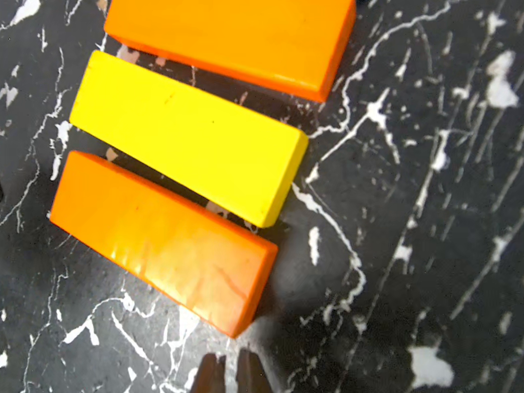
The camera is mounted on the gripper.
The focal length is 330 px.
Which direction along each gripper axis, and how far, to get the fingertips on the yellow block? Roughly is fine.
left: 7 mm; up: 50 mm; forward: 35 mm
